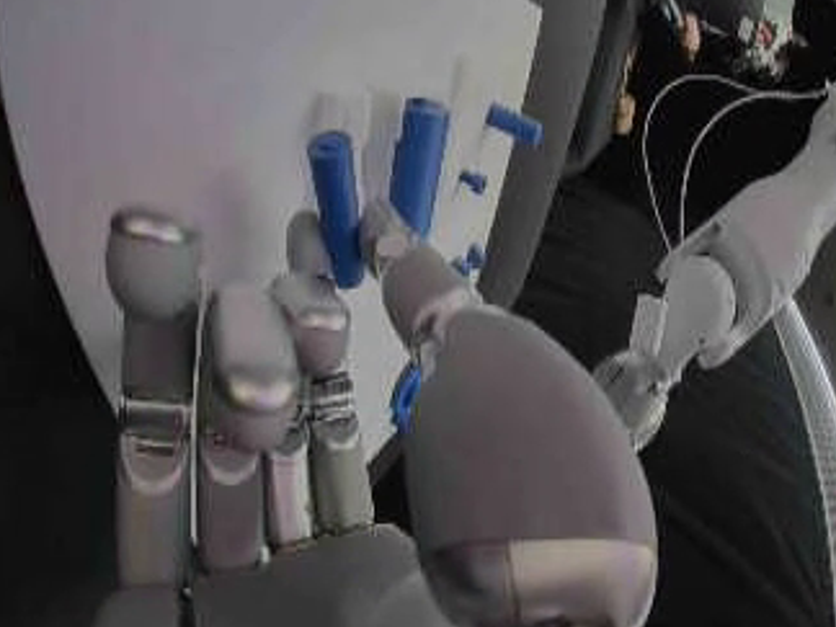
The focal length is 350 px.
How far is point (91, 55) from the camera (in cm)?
6.3
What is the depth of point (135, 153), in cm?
8.6
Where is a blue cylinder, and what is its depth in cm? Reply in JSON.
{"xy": [424, 125], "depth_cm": 14.8}
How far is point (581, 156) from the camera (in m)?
1.189
